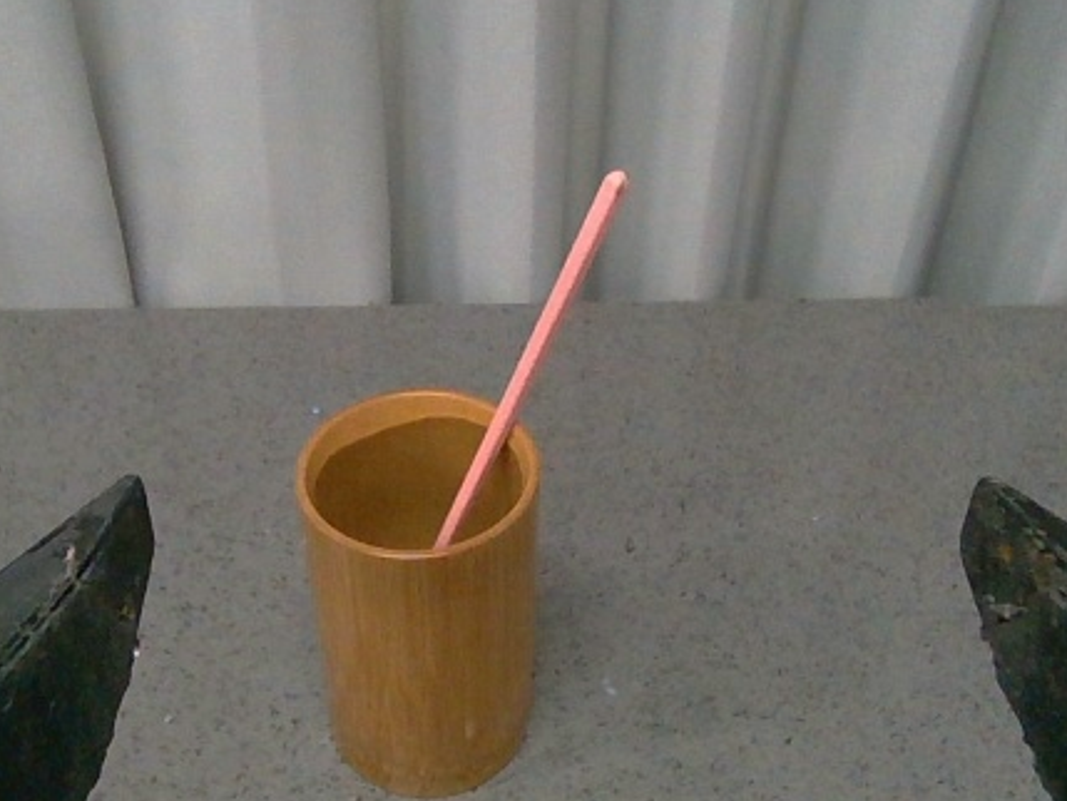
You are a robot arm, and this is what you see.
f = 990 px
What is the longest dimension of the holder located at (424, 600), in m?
0.146

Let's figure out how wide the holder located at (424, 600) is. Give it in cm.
7.3

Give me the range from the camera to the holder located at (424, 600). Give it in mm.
308

